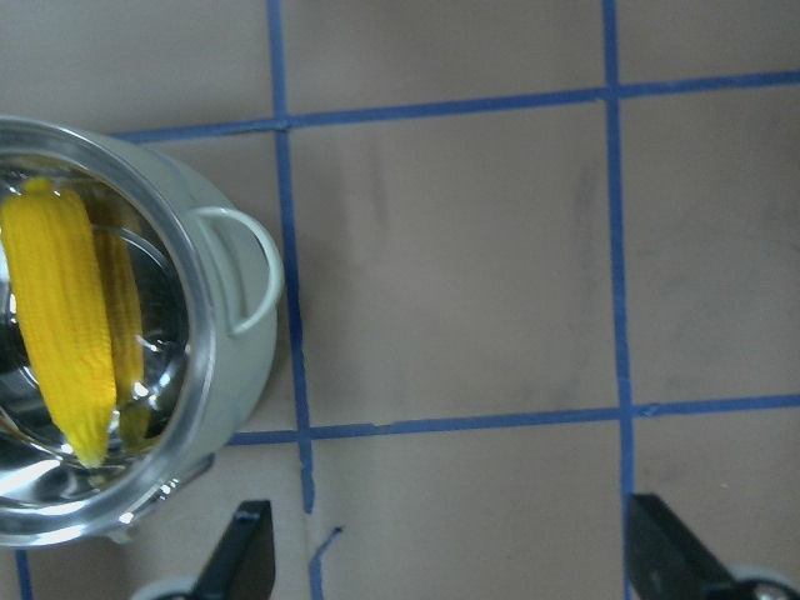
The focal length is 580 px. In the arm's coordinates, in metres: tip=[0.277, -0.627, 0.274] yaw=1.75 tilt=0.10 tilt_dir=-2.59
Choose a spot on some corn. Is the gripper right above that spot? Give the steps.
Corn: pixel (45, 228)
Going straight down, the gripper lands at: (436, 374)
Gap right in the picture ≈ -0.236 m
Gap up in the picture ≈ 0.107 m
Picture right, in the arm's axes = (cos(yaw), sin(yaw)) = (cos(1.75), sin(1.75)) = (-0.178, 0.984)
Picture up, in the arm's axes = (-sin(yaw), cos(yaw)) = (-0.984, -0.178)
Move = gap right × picture right + gap up × picture up = -0.236 × (-0.178, 0.984) + 0.107 × (-0.984, -0.178) = (-0.063, -0.251) m
Target = tip + move = (0.277, -0.627) + (-0.063, -0.251) = (0.214, -0.878) m
Distance to move = √((-0.063)² + (-0.251)²) = 0.259 m
Lined up (within 0.02 m)? 0.259 ≥ 0.02, so no
